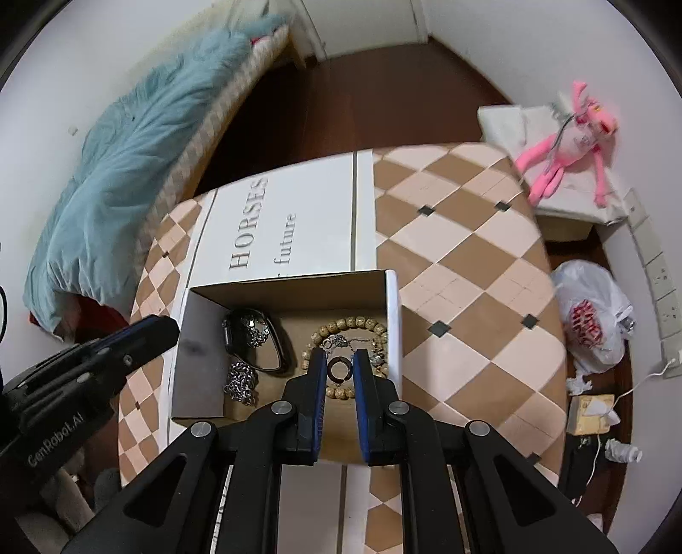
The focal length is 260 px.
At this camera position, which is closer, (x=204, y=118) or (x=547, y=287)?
(x=547, y=287)

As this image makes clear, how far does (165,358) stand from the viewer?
0.925 ft

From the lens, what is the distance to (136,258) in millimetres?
410

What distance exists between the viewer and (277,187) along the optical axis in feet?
1.070

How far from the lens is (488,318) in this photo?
0.195 m

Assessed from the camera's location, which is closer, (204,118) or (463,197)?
(463,197)

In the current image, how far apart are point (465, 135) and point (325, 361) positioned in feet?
3.659

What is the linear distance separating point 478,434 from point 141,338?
15.2 cm

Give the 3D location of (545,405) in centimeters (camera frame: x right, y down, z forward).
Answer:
(17.0, 9.5, 15.1)

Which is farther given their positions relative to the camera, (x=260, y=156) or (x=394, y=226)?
(x=260, y=156)

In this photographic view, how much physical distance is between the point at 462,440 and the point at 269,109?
1.825m

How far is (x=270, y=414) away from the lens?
75 mm

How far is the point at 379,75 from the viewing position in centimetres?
119.5

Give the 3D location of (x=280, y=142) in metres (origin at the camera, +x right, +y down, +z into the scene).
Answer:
(-0.292, -0.737, 1.136)

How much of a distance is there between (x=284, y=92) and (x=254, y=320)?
72.74 inches

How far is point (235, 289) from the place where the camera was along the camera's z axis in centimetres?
20.5

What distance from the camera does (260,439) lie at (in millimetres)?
64

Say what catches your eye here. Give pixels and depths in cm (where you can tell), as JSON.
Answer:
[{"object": "open cardboard box", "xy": [294, 298], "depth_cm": 21.6}, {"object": "teal blanket", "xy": [141, 171], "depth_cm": 39.2}, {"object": "wooden bead bracelet", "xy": [353, 323]}, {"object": "dark ring", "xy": [340, 370]}, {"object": "pink plush toy", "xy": [567, 141]}, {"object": "worktop", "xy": [469, 264], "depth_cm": 21.6}]
